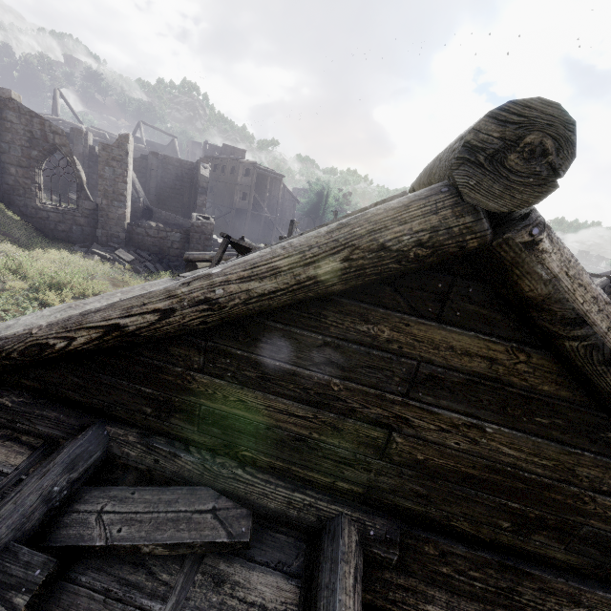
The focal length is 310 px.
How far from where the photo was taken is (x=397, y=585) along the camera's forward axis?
2506 mm

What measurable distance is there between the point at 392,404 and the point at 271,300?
1.14 meters

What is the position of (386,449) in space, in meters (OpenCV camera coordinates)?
(0.61, 1.08, 2.30)

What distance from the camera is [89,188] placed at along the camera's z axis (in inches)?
1089

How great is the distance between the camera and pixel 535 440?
205cm

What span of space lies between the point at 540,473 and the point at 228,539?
2.20m

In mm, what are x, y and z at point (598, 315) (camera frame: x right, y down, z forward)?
(1501, 51, 1567)

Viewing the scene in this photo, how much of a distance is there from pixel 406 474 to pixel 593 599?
1.65 metres

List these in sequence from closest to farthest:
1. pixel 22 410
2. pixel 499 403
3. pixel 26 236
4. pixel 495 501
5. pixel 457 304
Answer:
pixel 457 304 → pixel 499 403 → pixel 495 501 → pixel 22 410 → pixel 26 236

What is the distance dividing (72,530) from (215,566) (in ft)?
3.37

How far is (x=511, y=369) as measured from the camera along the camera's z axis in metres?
1.91

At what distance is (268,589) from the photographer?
6.92 feet

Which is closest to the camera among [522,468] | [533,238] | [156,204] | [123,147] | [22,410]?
[533,238]

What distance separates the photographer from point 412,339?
6.45ft

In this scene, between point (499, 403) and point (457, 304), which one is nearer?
point (457, 304)

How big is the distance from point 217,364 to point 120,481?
4.41 ft

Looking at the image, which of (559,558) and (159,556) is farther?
(559,558)

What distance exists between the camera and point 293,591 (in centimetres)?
213

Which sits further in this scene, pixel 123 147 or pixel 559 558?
pixel 123 147

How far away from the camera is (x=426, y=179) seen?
252cm

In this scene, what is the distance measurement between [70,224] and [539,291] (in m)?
20.8

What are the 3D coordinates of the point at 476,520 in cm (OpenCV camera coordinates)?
(133, 167, 237)

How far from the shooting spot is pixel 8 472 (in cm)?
244
